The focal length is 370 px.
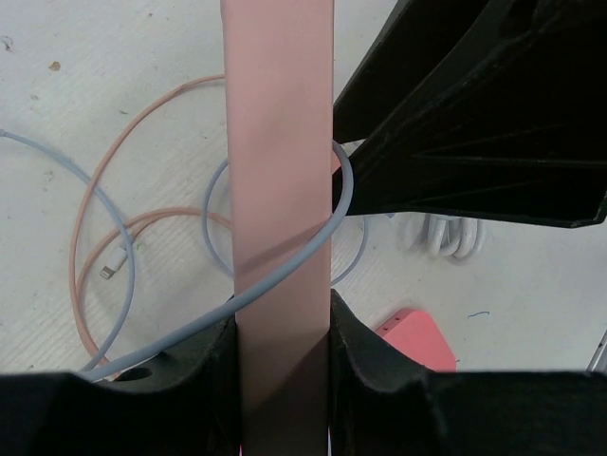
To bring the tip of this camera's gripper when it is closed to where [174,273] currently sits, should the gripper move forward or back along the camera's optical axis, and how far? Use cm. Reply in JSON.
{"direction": "forward", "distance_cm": 9.5}

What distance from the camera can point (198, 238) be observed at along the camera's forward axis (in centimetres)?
25.0

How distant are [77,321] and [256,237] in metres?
0.186

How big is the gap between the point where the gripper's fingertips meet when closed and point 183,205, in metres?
0.133

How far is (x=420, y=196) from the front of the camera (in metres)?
0.120

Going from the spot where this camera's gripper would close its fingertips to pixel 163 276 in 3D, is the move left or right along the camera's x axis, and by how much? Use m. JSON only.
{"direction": "left", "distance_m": 0.087}

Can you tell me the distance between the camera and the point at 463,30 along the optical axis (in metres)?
0.119

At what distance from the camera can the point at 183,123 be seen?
25.4 centimetres

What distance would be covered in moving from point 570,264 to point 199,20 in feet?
1.299

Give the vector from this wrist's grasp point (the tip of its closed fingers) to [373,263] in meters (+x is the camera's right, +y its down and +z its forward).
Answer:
(0.058, 0.001, 0.142)

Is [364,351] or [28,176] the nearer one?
[364,351]

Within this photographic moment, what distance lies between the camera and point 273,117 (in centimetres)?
9.0

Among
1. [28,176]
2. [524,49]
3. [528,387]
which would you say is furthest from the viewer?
[28,176]

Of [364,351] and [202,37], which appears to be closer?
[364,351]

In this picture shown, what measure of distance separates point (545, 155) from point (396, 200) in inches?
1.72

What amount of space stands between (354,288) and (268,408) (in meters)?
0.183

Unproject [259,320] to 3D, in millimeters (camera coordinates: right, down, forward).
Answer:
(-14, 24, 101)

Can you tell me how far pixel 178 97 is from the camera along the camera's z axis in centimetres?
25.4

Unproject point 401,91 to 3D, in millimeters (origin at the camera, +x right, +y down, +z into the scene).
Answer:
(34, -51, 136)

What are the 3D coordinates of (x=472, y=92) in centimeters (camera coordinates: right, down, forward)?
(3.8, -3.2, 8.5)

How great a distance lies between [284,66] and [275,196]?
0.102 ft

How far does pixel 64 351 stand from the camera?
21.9 cm

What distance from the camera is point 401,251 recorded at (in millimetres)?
300

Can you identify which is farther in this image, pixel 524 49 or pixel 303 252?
pixel 303 252

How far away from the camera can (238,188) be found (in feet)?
0.308

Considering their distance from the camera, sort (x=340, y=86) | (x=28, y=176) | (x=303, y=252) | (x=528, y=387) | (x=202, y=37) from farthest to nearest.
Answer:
(x=340, y=86) > (x=202, y=37) > (x=28, y=176) > (x=303, y=252) > (x=528, y=387)

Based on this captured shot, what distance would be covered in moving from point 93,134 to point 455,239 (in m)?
0.263
